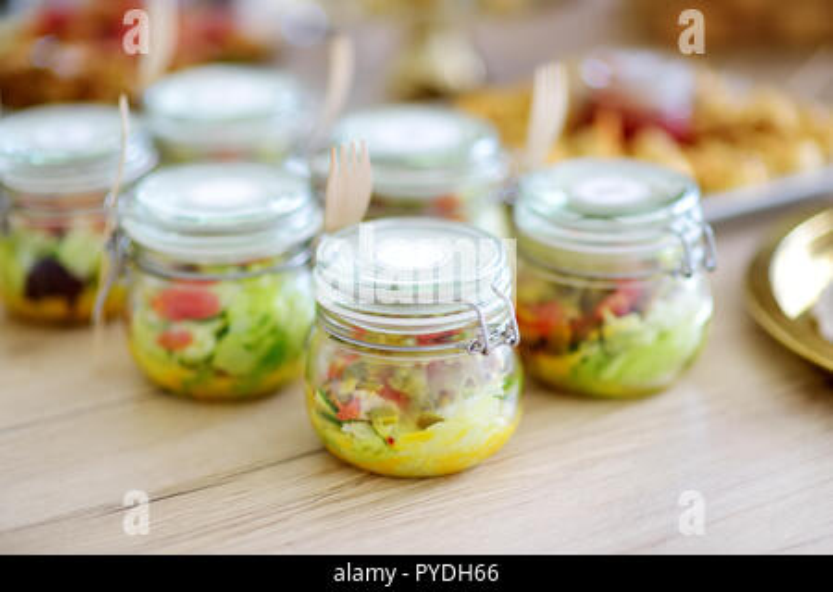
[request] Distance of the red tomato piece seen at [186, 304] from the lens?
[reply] about 709 mm
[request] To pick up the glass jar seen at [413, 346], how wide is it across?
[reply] about 88 mm
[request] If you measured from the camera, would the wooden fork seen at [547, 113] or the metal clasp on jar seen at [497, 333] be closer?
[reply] the metal clasp on jar
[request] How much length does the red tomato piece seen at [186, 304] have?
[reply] about 31 mm
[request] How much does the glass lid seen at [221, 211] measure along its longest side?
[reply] about 91 mm
